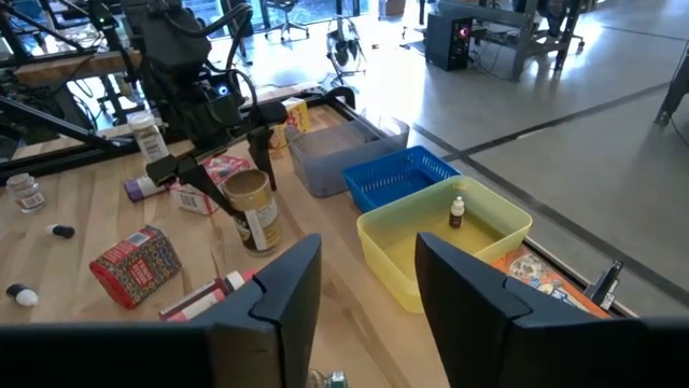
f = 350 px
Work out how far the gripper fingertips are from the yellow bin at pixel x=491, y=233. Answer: Close to 0.420m.
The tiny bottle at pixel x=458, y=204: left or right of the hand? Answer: Pretty sure it's right.
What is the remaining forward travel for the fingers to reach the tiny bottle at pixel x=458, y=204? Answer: Around 0.351m forward.
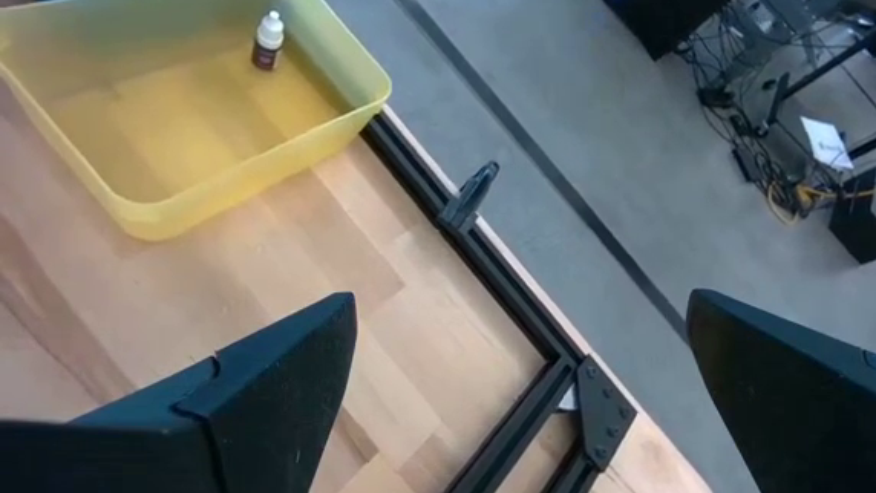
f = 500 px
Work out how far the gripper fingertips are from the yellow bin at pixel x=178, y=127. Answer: Close to 0.316m.
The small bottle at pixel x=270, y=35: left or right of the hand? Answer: Pretty sure it's left.
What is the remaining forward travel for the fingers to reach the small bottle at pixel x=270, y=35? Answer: Around 0.279m forward.
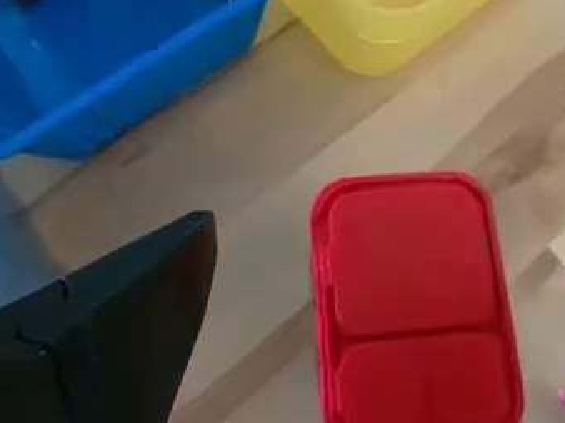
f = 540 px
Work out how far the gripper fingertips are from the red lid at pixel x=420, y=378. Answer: Close to 0.036m.
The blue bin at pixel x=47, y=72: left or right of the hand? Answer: Pretty sure it's left.
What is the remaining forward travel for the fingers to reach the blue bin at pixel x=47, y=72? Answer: Around 0.122m forward.
